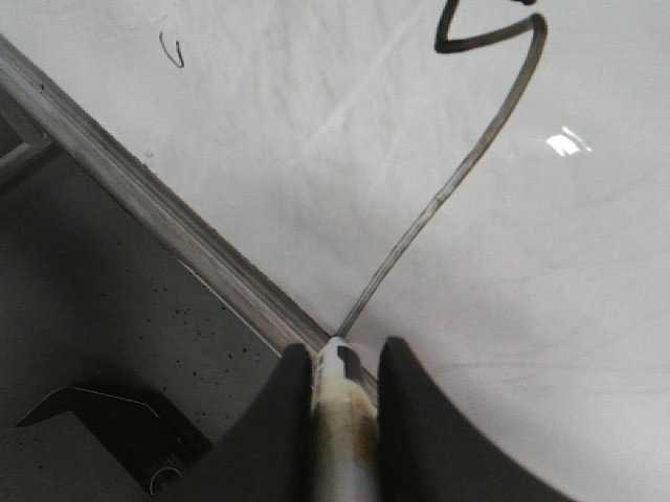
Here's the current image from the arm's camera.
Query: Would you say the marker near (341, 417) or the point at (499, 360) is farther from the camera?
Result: I think the point at (499, 360).
